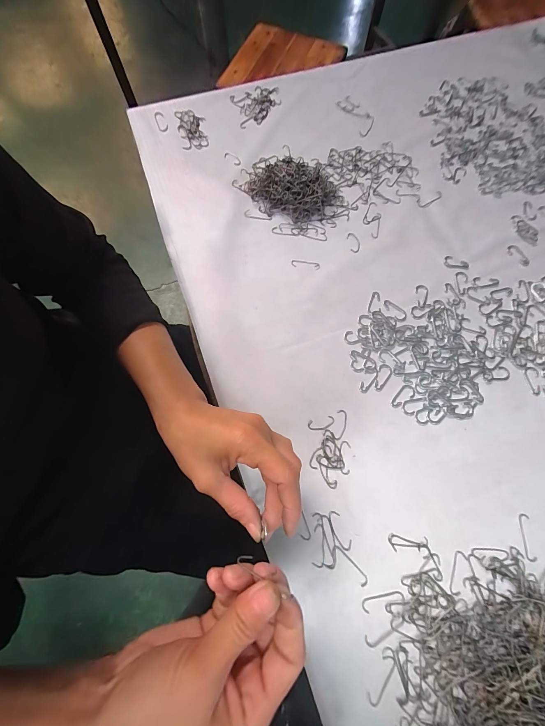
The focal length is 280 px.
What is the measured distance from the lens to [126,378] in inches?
10.73

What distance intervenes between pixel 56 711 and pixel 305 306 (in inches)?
15.05

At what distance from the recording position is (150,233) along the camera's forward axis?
1474 millimetres

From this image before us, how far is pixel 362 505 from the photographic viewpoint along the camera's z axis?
0.312m

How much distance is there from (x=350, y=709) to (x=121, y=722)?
250 mm

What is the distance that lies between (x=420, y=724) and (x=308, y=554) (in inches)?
6.68

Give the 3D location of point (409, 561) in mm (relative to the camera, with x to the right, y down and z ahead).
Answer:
(145, 212, 297)

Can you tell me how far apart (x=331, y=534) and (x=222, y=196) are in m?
0.478

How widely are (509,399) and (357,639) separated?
0.321m

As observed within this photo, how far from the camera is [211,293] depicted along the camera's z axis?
37.8cm

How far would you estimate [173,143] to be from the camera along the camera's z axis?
0.454 m

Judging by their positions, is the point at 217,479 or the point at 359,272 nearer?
the point at 217,479

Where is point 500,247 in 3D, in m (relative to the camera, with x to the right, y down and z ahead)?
(0.335, -0.170, 0.411)

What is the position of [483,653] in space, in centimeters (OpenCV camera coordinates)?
(20.5, 28.2, 27.1)

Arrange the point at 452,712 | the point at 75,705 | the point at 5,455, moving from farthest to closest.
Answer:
the point at 452,712
the point at 5,455
the point at 75,705

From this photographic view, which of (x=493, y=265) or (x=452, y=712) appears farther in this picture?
(x=493, y=265)

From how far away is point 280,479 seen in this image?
0.615ft

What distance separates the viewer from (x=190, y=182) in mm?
429

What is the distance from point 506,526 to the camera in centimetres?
30.9

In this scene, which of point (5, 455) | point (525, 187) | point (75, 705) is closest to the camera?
point (75, 705)

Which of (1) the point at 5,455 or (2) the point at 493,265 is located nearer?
(1) the point at 5,455

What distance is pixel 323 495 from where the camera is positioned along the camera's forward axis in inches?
12.35

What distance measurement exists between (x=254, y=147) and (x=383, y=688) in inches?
27.88
